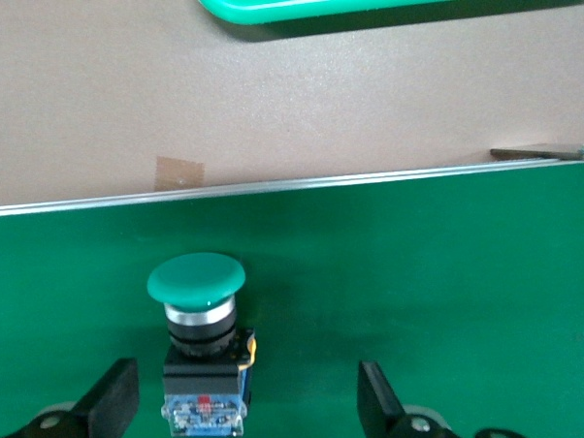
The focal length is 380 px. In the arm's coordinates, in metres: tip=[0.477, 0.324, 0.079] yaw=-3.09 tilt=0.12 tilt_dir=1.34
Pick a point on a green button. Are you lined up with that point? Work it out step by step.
Green button: pixel (194, 283)
Spot straight below the gripper: (251, 370)
Gap right in the picture ≈ -0.021 m
Gap up in the picture ≈ 0.043 m
Picture right, in the arm's axes = (cos(yaw), sin(yaw)) = (cos(-3.09), sin(-3.09)) = (-0.999, -0.052)
Picture up, in the arm's axes = (-sin(yaw), cos(yaw)) = (0.052, -0.999)
Move = gap right × picture right + gap up × picture up = -0.021 × (-0.999, -0.052) + 0.043 × (0.052, -0.999) = (0.023, -0.042) m
Target = tip + move = (0.477, 0.324) + (0.023, -0.042) = (0.500, 0.282) m
Length of the move = √(0.023² + (-0.042)²) = 0.048 m
Lined up (within 0.02 m)? 0.048 ≥ 0.02, so no
